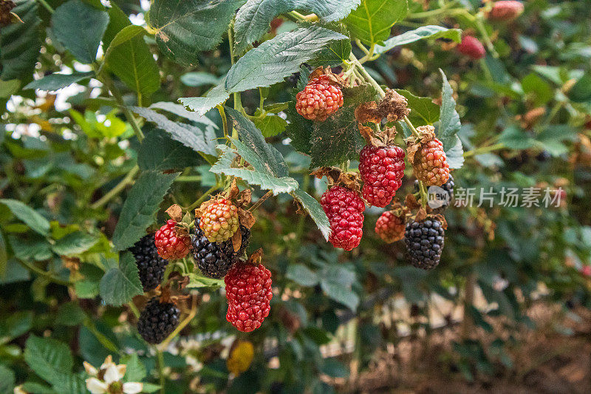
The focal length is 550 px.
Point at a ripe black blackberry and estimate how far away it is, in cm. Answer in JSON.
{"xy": [216, 252], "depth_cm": 23.7}
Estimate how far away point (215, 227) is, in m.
0.220
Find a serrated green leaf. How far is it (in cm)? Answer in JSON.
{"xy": [278, 58], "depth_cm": 23.2}
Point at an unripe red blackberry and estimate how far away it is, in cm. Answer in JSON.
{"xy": [248, 296], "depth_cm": 24.6}
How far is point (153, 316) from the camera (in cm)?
32.2
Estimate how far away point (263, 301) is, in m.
0.251
